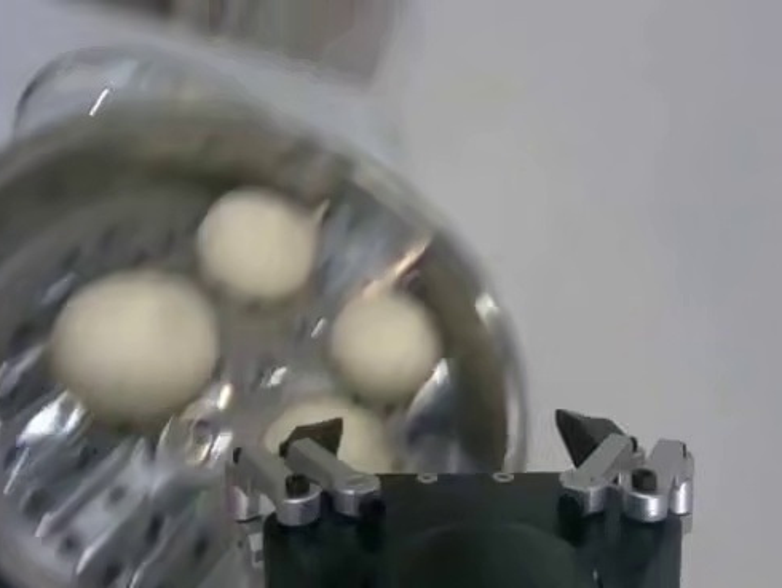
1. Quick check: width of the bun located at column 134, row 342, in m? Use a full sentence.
The physical width of the bun located at column 134, row 342 comes out to 0.078 m.
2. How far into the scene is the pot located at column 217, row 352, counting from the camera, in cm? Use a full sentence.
The pot located at column 217, row 352 appears at a camera distance of 29.8 cm.
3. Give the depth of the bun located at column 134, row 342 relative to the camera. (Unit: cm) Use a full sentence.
Looking through the camera, the bun located at column 134, row 342 is about 25.3 cm away.
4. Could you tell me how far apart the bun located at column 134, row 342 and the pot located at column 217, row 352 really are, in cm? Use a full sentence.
The distance of the bun located at column 134, row 342 from the pot located at column 217, row 352 is about 5.2 cm.
